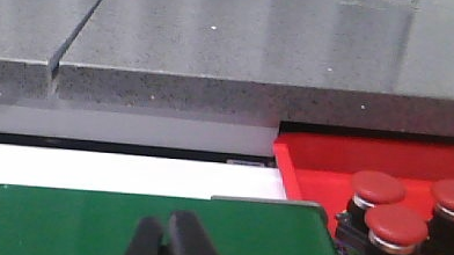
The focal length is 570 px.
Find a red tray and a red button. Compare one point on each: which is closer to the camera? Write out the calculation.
Red tray: at (317, 164), depth: about 56.1 cm
Red button: at (394, 224), depth: about 36.1 cm
Depths: 36.1 < 56.1
Answer: red button
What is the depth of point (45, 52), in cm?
54.9
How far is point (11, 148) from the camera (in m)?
0.56
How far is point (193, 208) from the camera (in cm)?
37.7
